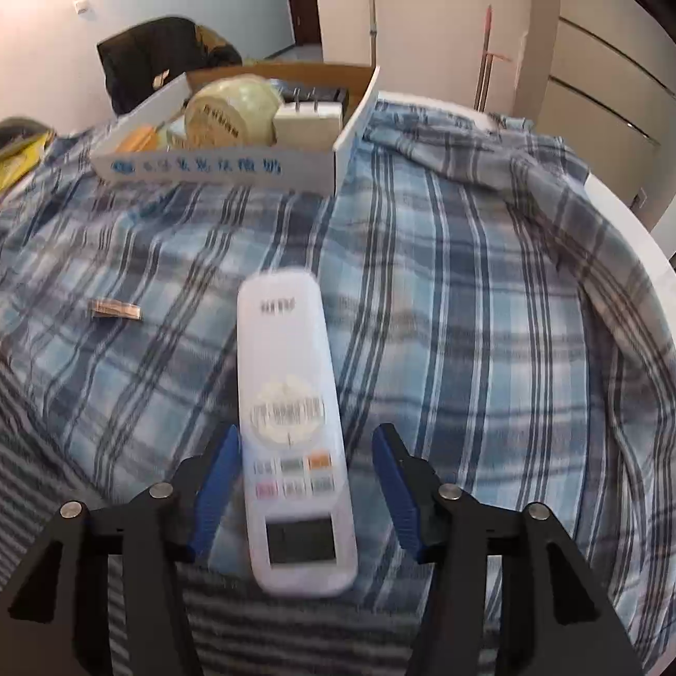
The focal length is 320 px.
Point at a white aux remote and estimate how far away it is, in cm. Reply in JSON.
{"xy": [298, 508], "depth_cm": 9.6}
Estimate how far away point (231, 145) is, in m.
0.19
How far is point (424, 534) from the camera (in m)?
0.06
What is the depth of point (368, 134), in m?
0.23
